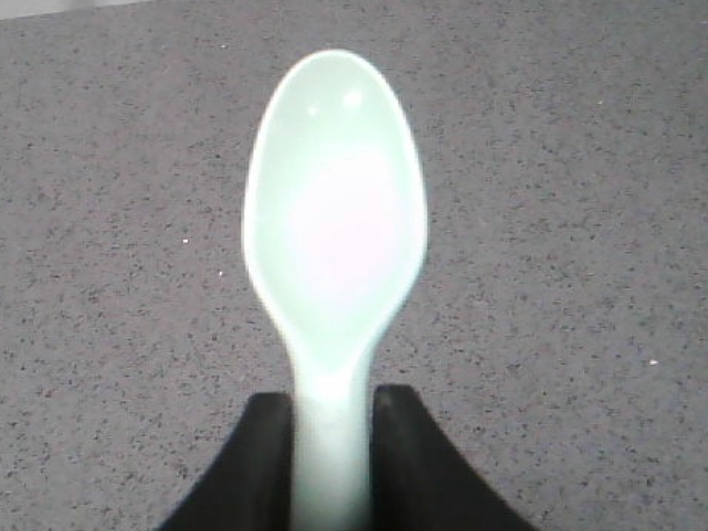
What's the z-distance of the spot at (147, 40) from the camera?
It's about 24.8 in away.

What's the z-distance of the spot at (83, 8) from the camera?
It's about 25.8 in away.

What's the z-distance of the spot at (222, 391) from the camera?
It's about 17.4 in away.

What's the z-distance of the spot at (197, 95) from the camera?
It's about 23.2 in away.

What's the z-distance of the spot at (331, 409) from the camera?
It's about 4.7 in away.

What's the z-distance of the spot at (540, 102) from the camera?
It's about 22.6 in away.

